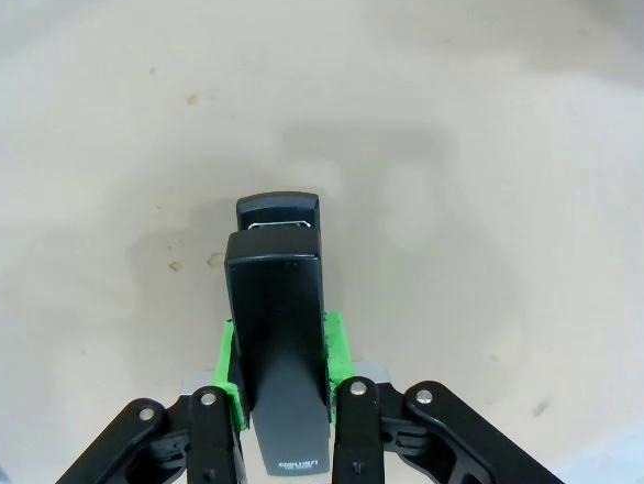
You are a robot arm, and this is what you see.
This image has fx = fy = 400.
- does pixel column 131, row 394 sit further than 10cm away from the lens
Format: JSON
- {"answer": true}
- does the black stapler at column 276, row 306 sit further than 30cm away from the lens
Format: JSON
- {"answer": false}
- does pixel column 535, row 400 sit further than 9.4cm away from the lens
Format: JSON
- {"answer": true}
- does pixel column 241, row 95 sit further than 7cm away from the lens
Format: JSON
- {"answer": true}
